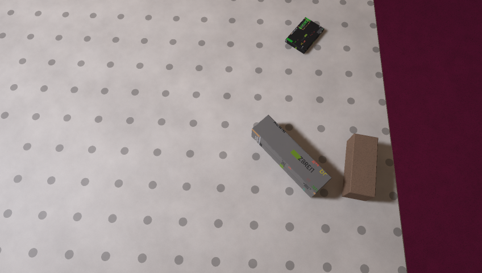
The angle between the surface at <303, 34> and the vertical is 90 degrees.
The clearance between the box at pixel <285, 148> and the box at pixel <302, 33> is 13.8 cm.
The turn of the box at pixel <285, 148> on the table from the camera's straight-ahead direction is 42 degrees.
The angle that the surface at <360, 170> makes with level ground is 0 degrees.
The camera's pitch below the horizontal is 70 degrees.
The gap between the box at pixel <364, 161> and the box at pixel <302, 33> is 16.0 cm.
